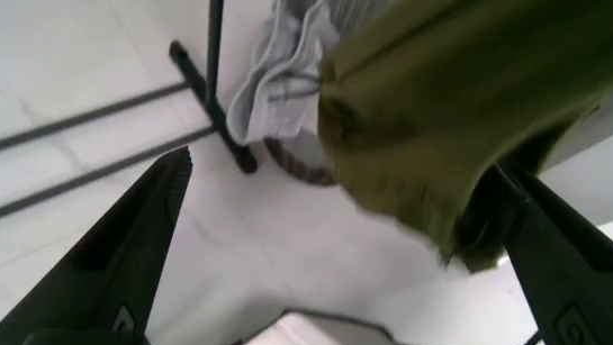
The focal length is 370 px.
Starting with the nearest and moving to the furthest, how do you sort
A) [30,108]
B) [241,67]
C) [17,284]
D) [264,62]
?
[264,62], [17,284], [30,108], [241,67]

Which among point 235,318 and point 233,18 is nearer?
point 235,318

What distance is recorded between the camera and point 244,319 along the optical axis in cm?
72.7

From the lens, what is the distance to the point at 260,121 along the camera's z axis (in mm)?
484

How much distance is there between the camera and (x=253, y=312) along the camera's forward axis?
73.7 centimetres

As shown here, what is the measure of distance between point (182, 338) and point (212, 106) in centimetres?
50.9

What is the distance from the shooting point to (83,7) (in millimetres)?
948

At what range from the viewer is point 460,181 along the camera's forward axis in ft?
0.55

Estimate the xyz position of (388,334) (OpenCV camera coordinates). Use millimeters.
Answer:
(123, 242, 545)

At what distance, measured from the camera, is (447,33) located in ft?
0.54

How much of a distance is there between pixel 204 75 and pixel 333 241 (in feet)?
1.78

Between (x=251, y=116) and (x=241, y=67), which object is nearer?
(x=251, y=116)

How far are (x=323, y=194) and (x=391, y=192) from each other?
690 mm

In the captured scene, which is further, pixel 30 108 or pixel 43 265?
pixel 30 108

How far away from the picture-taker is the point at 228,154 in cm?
87.2

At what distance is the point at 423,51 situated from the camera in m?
0.18

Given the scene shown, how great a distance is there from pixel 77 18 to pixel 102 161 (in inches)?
17.03

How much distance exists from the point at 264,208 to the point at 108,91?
0.47 m

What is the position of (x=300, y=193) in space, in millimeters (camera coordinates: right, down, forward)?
(-12, 52, 878)

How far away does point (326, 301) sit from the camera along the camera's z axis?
0.79 meters

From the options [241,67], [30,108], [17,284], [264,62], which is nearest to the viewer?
[264,62]

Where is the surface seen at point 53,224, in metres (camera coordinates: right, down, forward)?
(-0.494, 0.101, 0.701)

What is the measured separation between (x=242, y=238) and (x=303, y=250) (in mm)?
138
